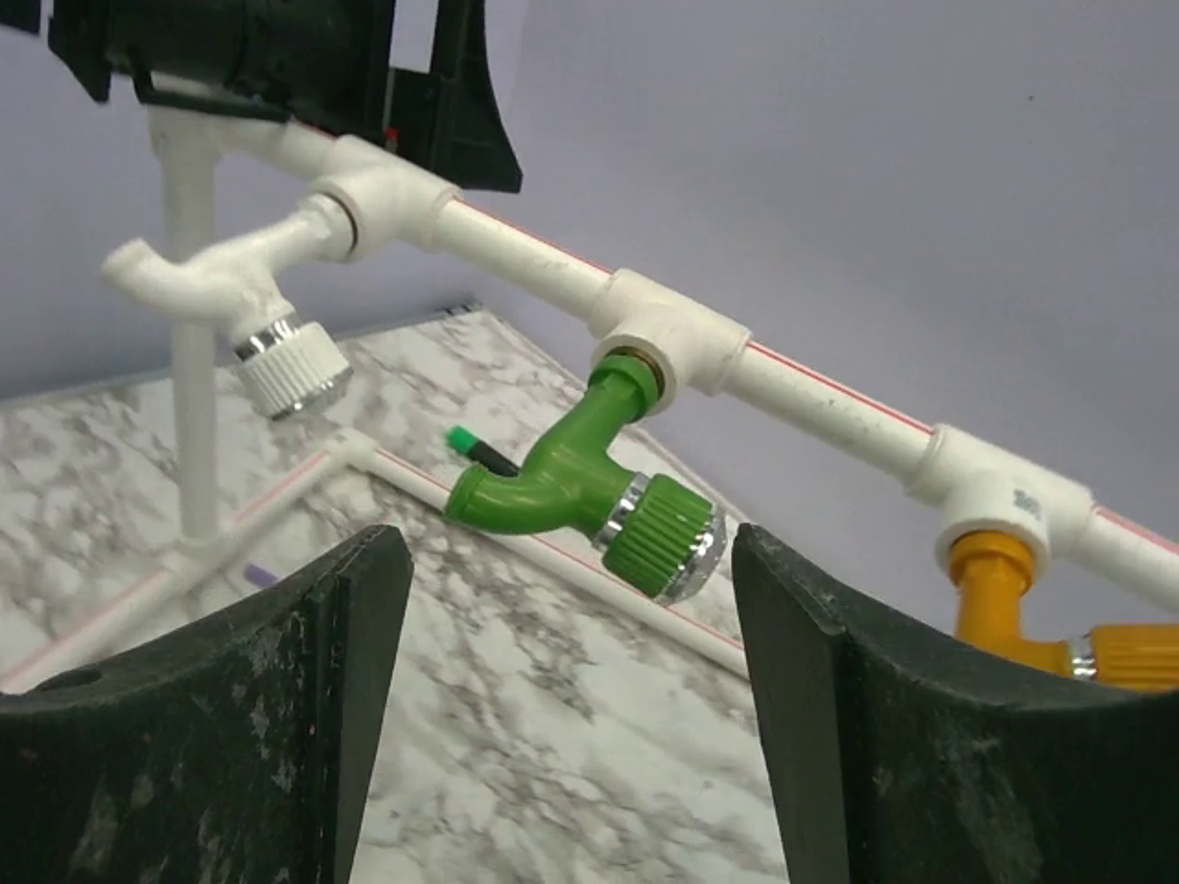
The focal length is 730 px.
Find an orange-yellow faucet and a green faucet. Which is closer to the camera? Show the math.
Orange-yellow faucet: pixel (992, 562), depth ≈ 25.1 cm
Green faucet: pixel (656, 533), depth ≈ 22.1 cm
Compare the depths: 22.1 < 25.1
Closer to the camera: green faucet
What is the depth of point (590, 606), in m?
0.678
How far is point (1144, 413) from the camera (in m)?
0.557
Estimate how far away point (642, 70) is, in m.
0.772
